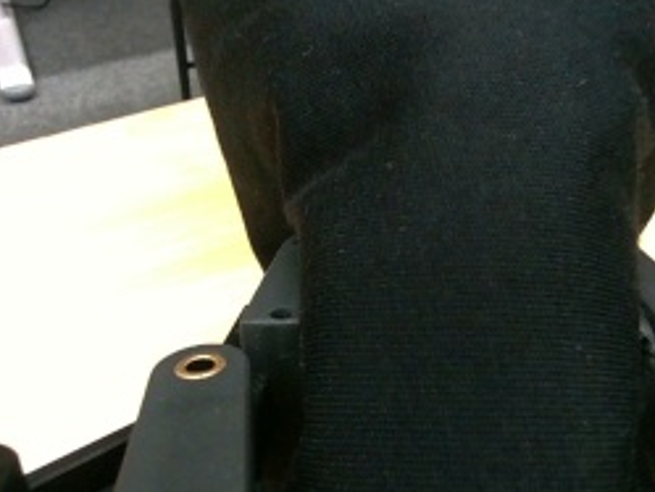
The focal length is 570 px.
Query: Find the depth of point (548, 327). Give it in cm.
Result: Depth: 6 cm.
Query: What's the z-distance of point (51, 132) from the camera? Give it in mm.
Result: Around 1368 mm.
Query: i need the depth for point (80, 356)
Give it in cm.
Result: Looks like 21 cm.
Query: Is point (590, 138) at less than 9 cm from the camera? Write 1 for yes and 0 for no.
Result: 1
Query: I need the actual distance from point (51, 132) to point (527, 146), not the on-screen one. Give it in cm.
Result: Best guess: 146 cm.
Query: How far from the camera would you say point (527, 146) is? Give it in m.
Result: Roughly 0.07 m.
